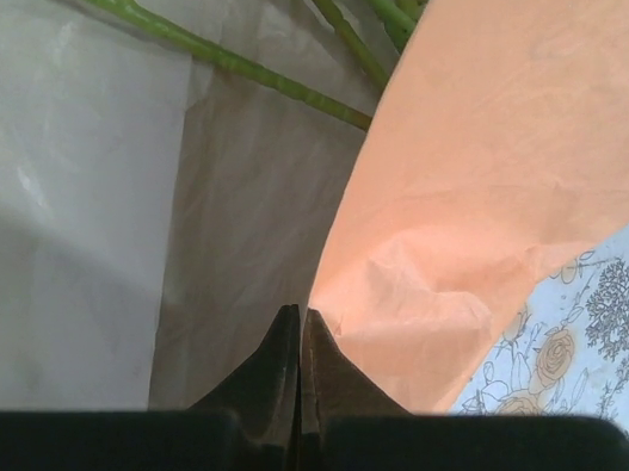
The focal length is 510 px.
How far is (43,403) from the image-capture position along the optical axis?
0.14 meters

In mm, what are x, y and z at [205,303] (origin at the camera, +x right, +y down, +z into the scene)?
(-33, 20, 153)

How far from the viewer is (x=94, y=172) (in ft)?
0.43

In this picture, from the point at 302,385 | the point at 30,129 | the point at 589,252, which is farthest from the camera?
the point at 589,252

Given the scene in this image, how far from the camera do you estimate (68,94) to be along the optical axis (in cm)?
12.7

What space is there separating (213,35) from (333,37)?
3.8 centimetres

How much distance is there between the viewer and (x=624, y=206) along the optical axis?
226 millimetres

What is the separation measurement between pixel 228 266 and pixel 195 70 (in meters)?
0.06

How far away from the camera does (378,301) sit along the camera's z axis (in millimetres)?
162

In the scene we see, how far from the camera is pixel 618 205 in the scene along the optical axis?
0.22 metres

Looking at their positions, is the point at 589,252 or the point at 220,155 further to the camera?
the point at 589,252

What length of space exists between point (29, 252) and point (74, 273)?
12 mm

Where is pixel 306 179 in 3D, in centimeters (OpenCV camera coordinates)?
(-0.3, -1.7, 16.2)

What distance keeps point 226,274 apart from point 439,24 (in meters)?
0.11

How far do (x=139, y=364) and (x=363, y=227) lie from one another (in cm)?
7.8

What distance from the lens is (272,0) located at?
14.8 cm

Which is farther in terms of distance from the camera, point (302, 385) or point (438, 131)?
point (438, 131)

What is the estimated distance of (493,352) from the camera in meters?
0.22

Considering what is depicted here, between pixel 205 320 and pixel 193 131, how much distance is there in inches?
2.18

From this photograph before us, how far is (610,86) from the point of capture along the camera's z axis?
212mm

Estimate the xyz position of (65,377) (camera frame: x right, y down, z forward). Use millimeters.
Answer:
(-68, 39, 137)

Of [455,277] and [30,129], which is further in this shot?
[455,277]

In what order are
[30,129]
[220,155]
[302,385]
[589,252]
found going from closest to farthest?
[302,385], [30,129], [220,155], [589,252]
